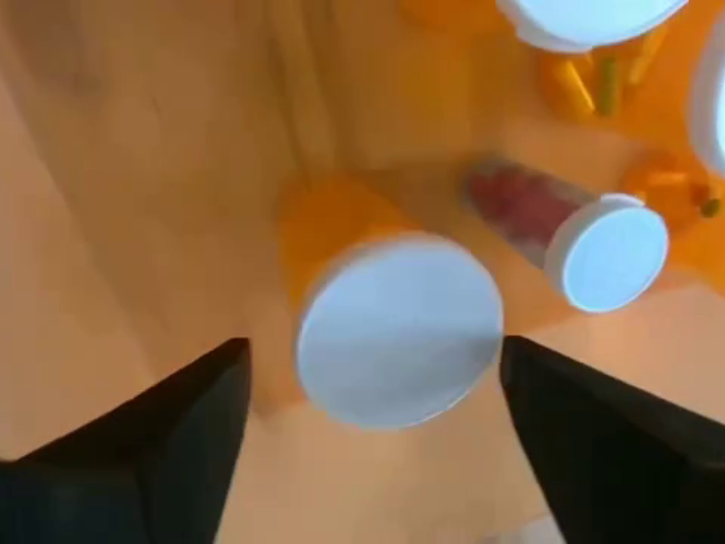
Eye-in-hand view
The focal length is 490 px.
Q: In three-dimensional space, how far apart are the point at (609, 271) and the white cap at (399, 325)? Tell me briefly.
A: Just about 5.1cm.
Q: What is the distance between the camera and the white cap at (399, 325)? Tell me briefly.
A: I'd say 9.3cm.
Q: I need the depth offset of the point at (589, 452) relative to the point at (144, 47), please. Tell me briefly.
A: Just about -4.8cm.
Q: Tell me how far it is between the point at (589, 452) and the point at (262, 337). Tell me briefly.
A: My estimate is 11.7cm.
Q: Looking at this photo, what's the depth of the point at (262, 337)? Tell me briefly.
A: Depth: 17.1cm.
